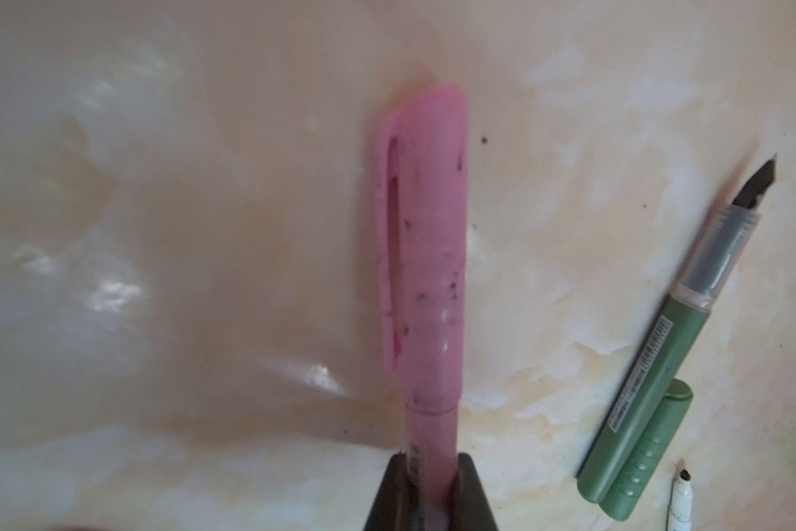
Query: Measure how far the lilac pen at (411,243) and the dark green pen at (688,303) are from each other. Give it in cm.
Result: 9.9 cm.
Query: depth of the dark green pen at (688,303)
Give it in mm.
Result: 117 mm.
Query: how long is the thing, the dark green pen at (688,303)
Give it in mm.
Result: 120 mm.
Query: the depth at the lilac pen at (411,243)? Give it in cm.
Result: 6.9 cm.
